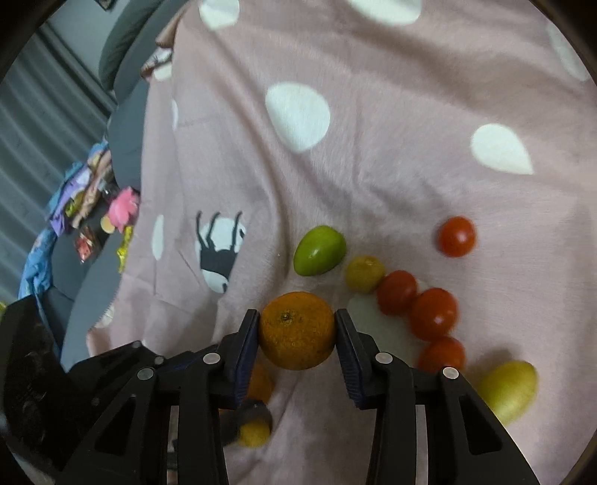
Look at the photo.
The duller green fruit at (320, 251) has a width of 3.3 cm.
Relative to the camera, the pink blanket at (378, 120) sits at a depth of 16.5 cm.
